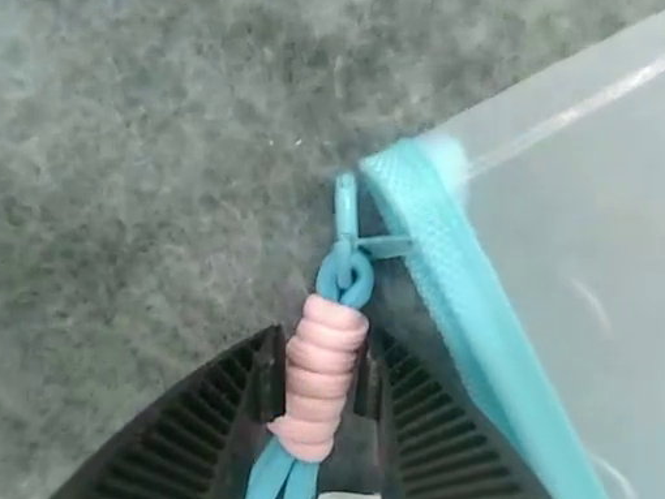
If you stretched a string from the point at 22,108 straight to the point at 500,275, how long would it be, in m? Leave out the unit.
0.105
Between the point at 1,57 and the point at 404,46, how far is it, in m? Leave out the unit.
0.080
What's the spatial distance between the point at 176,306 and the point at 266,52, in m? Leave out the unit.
0.057
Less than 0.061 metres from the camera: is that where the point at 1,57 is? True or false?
false
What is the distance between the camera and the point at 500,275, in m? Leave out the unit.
0.130
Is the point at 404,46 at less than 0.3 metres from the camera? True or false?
true
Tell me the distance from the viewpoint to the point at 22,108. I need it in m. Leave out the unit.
0.118
